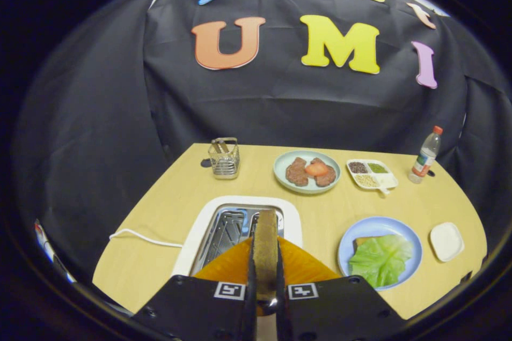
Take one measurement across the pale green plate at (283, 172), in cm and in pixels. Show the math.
Real size ≈ 20.8 cm
Opposite edges: (274, 172), (341, 172)
Apparent size = 341 − 274 = 67 px
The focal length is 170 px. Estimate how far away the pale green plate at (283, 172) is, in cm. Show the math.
Depth = focal length × real size ÷ apparent size = 170 × 20.8 ÷ 67 = 52.8 cm
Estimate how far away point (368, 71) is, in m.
0.571
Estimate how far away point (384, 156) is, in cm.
62.2
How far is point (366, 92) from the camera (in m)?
0.626
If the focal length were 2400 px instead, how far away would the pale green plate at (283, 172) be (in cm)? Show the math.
Depth = focal length × real size ÷ apparent size = 2400 × 20.8 ÷ 67 = 745.1 cm
